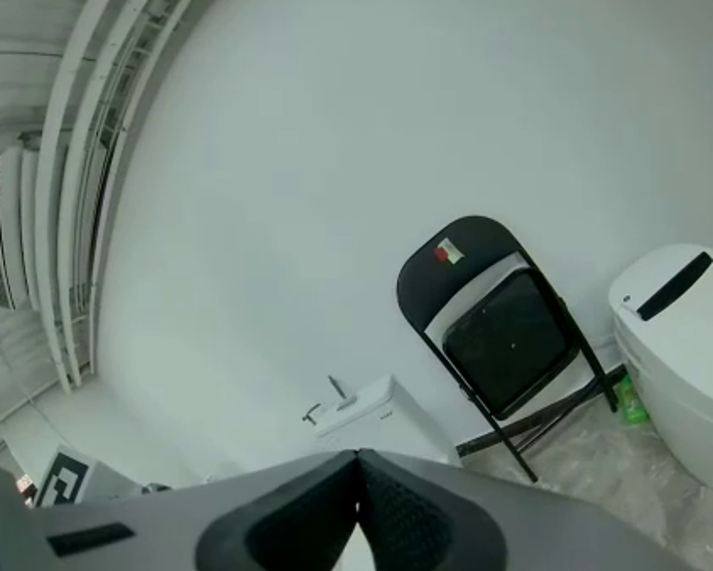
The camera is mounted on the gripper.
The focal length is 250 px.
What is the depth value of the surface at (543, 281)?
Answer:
74.4 centimetres
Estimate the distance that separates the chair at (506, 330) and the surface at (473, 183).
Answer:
50.5 centimetres
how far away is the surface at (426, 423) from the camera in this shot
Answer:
78.4 centimetres
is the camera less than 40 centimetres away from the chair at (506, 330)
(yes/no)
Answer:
no
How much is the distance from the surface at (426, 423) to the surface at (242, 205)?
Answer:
116.0 centimetres
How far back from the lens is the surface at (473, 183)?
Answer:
80.8 centimetres
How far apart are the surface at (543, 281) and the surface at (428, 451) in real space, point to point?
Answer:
69.7 centimetres
